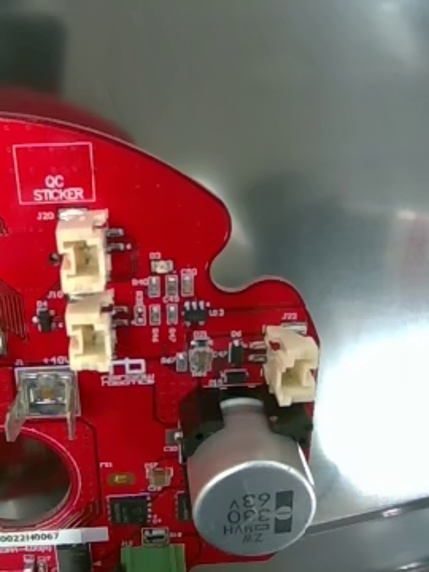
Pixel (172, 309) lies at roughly 9.4 cm from the camera.
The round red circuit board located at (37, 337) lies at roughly 9.1 cm from the camera.
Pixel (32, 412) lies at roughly 9.4 cm from the camera.
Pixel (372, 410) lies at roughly 14.3 cm from the camera.
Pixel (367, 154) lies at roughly 12.0 cm from the camera.
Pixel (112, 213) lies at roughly 8.7 cm from the camera.
